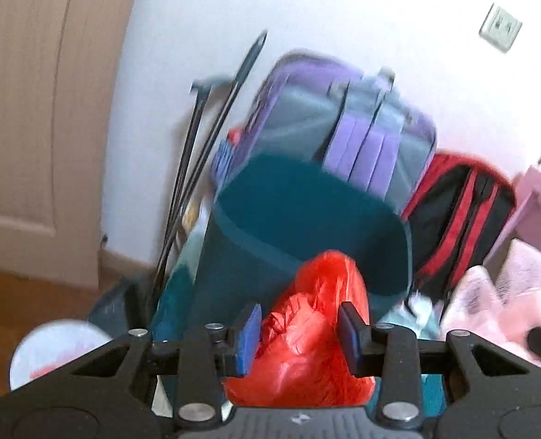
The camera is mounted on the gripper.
Please verify whether the lens is less than 40 cm from the white wall at pixel (350, 11).
No
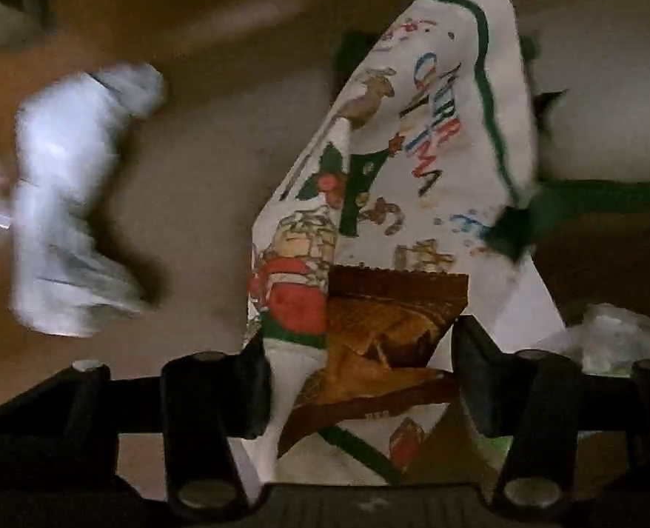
Please verify whether the lens is less than 10 cm from the crumpled white tissue at pixel (74, 192).
No
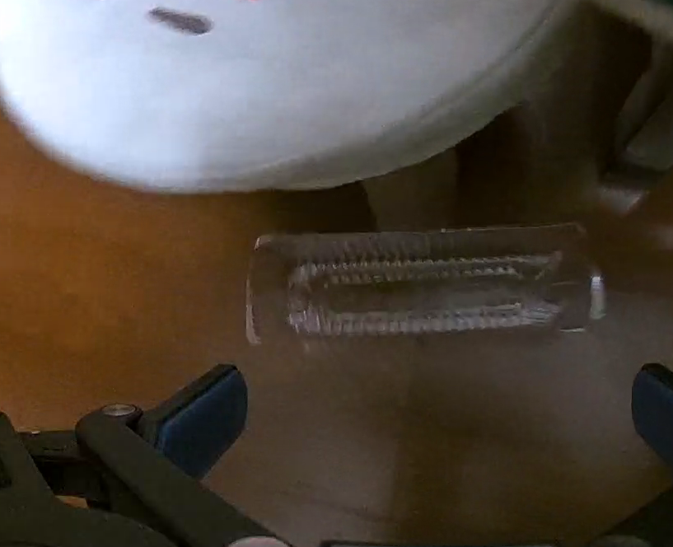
Please verify whether the lens is less than 70 cm from pixel (354, 272).
Yes
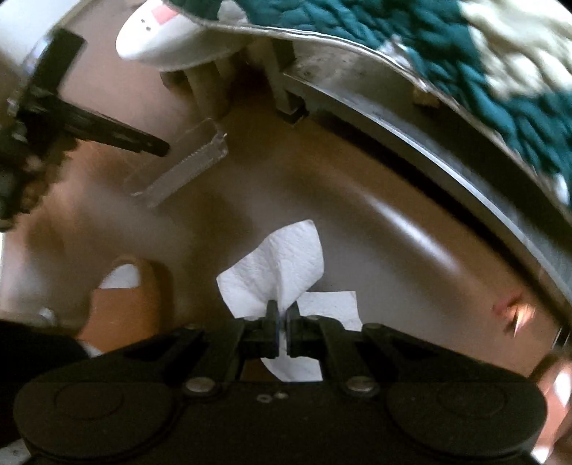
Please verify whether the lens is less than 9.7 cm from the crumpled white paper tissue at pixel (280, 268).
No
